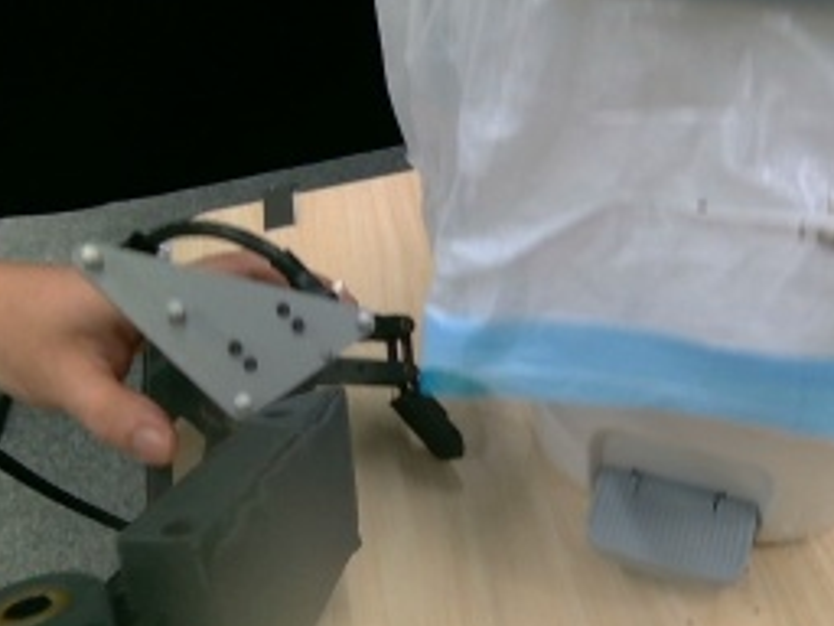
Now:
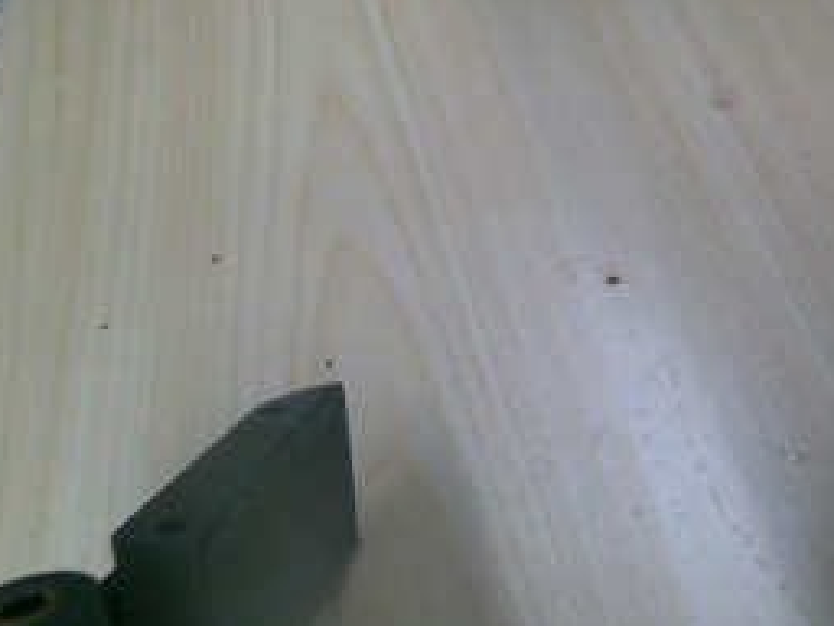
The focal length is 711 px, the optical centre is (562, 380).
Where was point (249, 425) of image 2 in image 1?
on the gripper
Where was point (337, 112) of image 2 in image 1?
out of view
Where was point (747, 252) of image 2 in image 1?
out of view
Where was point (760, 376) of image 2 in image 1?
out of view
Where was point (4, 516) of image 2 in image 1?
out of view
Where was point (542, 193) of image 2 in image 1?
out of view
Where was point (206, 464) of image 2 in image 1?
on the gripper
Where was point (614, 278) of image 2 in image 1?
out of view
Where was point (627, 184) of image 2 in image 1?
out of view
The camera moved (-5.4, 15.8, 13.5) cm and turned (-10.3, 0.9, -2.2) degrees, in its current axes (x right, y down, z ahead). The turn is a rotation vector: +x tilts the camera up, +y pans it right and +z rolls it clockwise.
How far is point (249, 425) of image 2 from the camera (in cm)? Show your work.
Same point in image 1: it moves with the camera, so can't triangulate
Estimated depth ~ 7.6 cm
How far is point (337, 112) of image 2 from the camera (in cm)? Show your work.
Same point in image 1: out of view, so can't triangulate
Estimated depth ~ 14.6 cm
